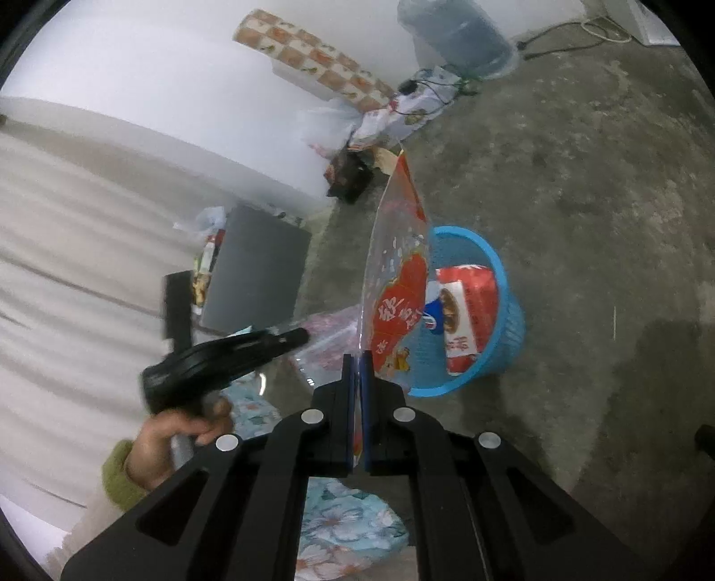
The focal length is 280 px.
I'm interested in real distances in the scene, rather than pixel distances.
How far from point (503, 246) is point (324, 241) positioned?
81.6 centimetres

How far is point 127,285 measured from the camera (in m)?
1.017

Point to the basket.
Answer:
(505, 286)

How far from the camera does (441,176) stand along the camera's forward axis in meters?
0.720

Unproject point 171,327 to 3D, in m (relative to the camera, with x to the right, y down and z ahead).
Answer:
(-0.149, 0.025, 0.189)

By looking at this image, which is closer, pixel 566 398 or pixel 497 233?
pixel 566 398

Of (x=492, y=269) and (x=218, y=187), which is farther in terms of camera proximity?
(x=218, y=187)

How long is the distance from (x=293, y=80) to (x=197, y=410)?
4.805 feet

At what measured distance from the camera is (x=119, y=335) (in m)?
0.927

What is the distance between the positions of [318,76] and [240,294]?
0.962m

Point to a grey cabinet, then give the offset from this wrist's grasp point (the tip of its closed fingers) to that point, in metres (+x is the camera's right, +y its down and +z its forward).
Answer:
(255, 268), offset (-0.423, -0.153, 0.991)

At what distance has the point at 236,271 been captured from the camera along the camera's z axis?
3.497 ft

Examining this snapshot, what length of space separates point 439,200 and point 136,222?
1.383 m

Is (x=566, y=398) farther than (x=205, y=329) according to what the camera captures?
No

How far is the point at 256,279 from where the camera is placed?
112.1 cm

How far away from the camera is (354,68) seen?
0.831m

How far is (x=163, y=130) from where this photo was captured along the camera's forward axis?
0.756m

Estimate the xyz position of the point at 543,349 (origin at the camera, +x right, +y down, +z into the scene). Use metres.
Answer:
(0.337, 0.095, 0.401)

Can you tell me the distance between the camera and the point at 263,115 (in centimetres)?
100.3
